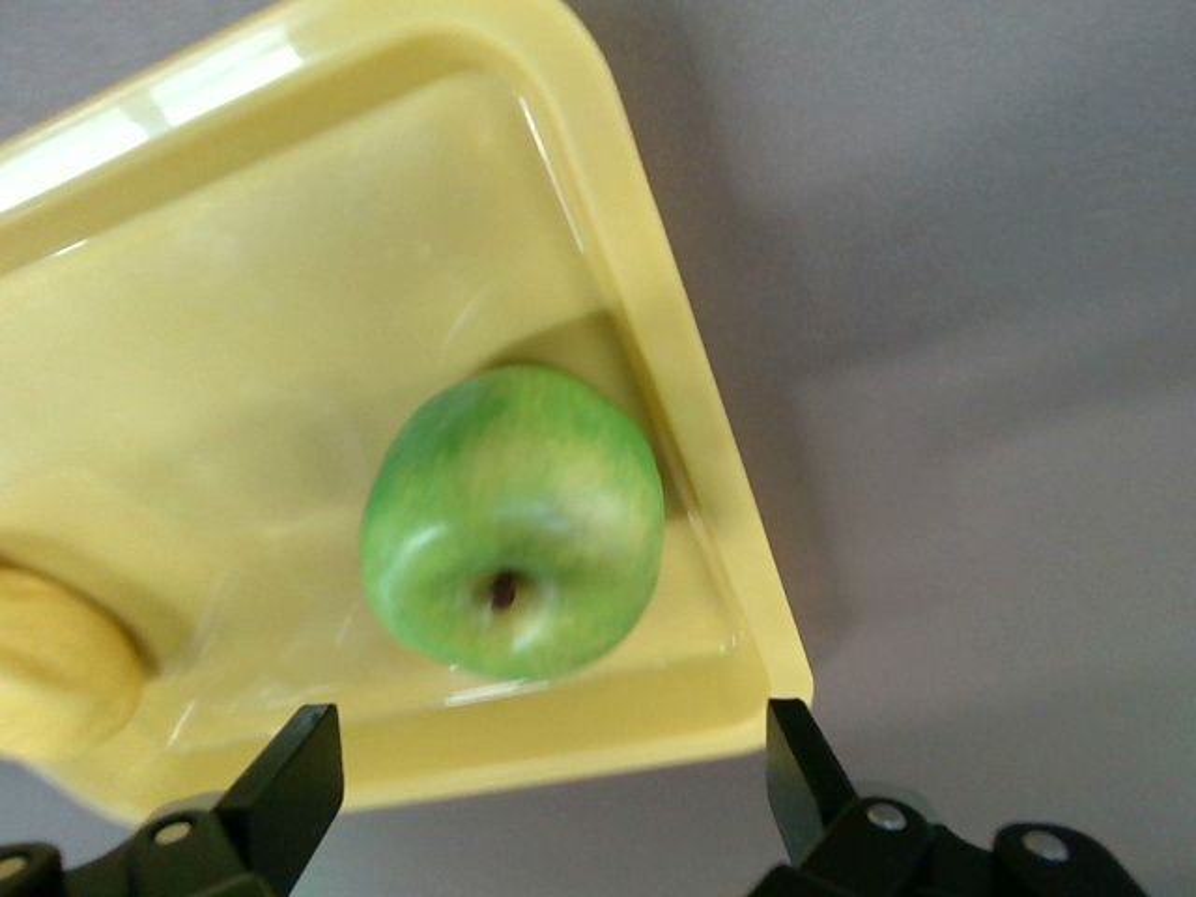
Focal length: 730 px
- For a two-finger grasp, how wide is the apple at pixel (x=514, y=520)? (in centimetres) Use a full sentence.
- A grasp on the apple at pixel (x=514, y=520) requires a jaw opening of about 7.7 centimetres.
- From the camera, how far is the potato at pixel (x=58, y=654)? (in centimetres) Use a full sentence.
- The potato at pixel (x=58, y=654) appears at a camera distance of 27.3 centimetres.
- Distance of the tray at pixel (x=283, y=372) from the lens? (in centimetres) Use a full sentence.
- The tray at pixel (x=283, y=372) appears at a camera distance of 22.3 centimetres.
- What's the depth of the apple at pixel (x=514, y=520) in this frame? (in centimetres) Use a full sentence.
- The depth of the apple at pixel (x=514, y=520) is 16.7 centimetres.
